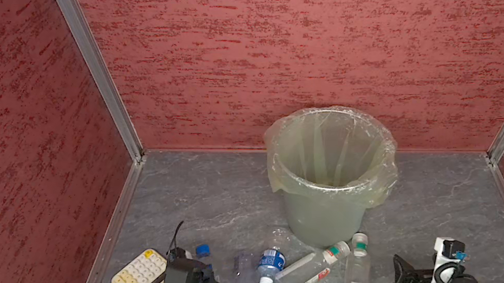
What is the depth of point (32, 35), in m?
0.794
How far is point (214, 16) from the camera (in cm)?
91.1
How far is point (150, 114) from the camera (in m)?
1.166
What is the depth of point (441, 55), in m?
0.988
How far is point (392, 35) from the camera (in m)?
0.950
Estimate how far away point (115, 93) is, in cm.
108.7
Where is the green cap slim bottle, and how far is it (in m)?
(310, 266), 0.967 m
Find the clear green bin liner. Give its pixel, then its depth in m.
(350, 152), 0.979 m
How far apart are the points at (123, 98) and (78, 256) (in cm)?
47.3
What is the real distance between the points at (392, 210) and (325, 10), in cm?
57.1
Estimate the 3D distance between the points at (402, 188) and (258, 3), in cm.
65.9
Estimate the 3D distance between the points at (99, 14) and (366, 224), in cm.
87.7
